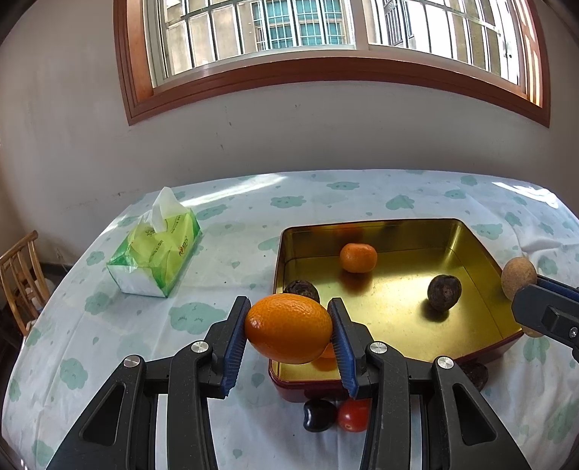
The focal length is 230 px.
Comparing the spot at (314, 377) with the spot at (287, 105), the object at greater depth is the spot at (287, 105).
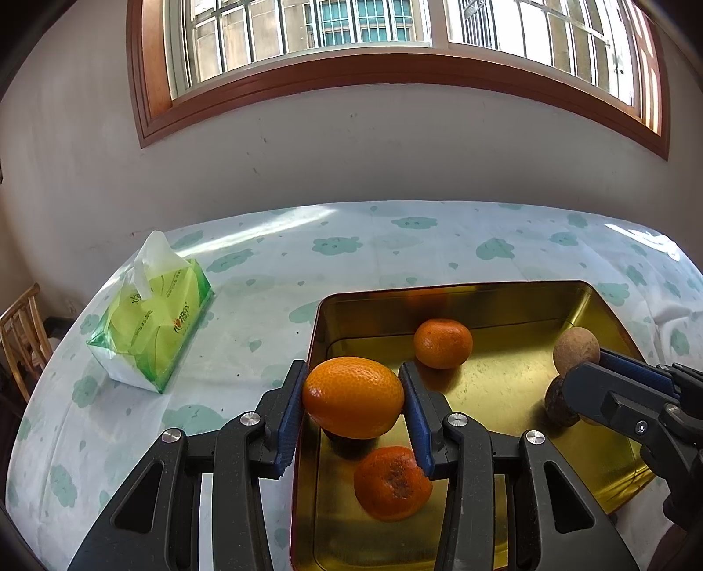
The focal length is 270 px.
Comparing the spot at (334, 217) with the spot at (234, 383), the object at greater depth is the spot at (334, 217).
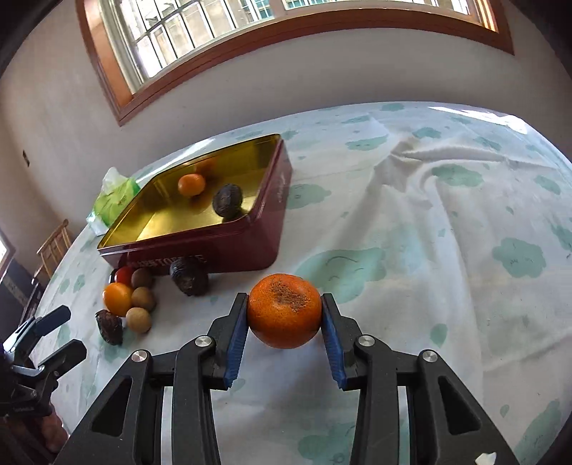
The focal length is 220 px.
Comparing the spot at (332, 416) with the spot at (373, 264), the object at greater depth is the spot at (373, 264).
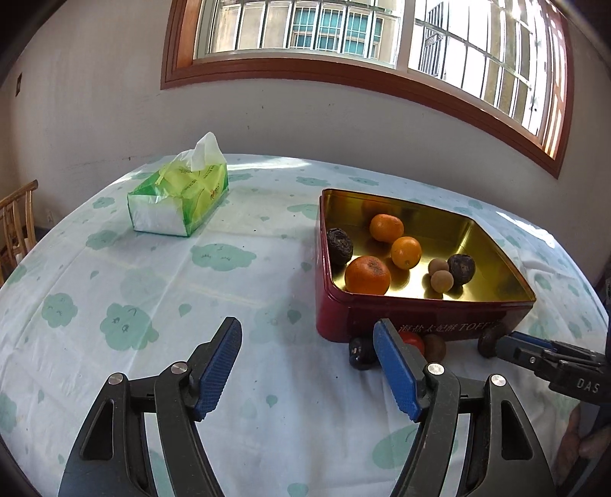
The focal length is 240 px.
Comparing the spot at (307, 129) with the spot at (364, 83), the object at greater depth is the spot at (307, 129).
